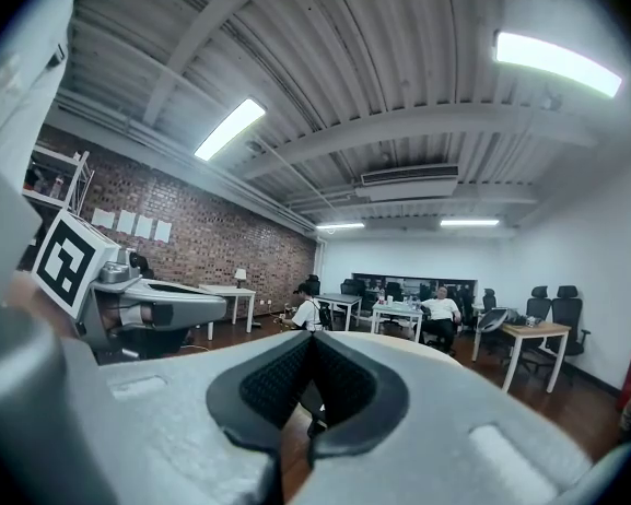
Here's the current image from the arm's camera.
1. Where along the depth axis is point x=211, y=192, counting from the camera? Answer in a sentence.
The range from the camera to point x=211, y=192 is 8.2 feet.
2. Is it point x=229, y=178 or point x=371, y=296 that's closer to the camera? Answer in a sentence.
Point x=229, y=178 and point x=371, y=296 differ in depth, and the closer of them is point x=229, y=178.
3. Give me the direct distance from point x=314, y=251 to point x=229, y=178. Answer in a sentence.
The actual distance between point x=314, y=251 and point x=229, y=178 is close to 12.6 feet.
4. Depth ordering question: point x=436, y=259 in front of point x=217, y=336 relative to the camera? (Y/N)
N.
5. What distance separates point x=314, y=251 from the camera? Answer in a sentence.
Along the camera's viewing axis, point x=314, y=251 is 18.9 feet out.
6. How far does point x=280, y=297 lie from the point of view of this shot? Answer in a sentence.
The depth of point x=280, y=297 is 14.2 feet.
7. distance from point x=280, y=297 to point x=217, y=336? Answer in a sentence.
Point x=280, y=297 and point x=217, y=336 are 7.2 feet apart.
